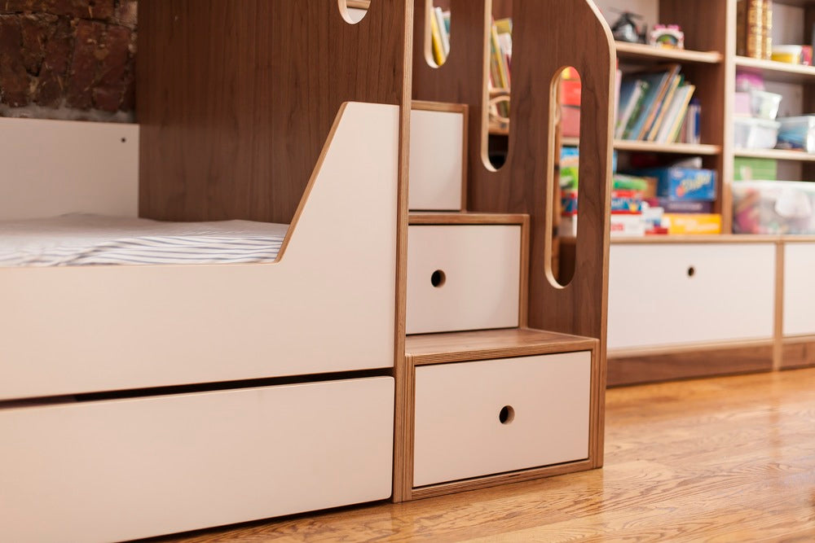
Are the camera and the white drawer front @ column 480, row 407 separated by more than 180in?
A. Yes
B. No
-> B
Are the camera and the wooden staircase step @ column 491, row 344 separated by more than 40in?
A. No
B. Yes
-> B
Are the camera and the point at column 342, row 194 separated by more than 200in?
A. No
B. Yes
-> A
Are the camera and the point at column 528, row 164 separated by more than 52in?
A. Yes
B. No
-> A
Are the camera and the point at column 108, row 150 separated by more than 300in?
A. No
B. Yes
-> A
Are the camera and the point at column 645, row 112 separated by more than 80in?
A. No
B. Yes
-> B
